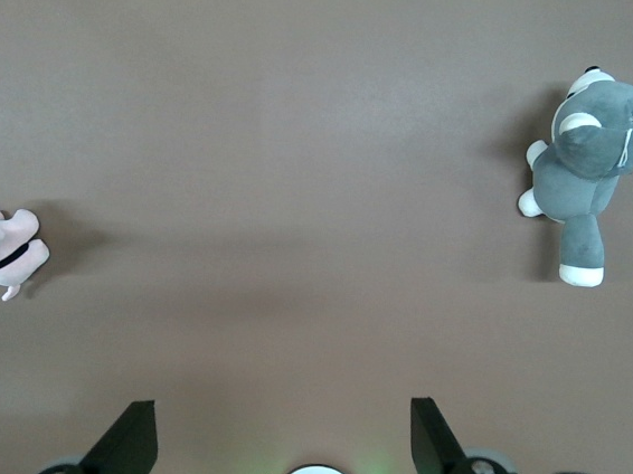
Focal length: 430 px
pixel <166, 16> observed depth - 62.6 centimetres.
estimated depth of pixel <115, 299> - 70.0 centimetres.
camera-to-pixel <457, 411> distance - 71.7 centimetres.
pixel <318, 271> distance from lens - 68.2 centimetres.
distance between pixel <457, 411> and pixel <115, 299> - 59.8 centimetres.
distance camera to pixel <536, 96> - 62.9 centimetres.
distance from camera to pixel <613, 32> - 61.2 centimetres.
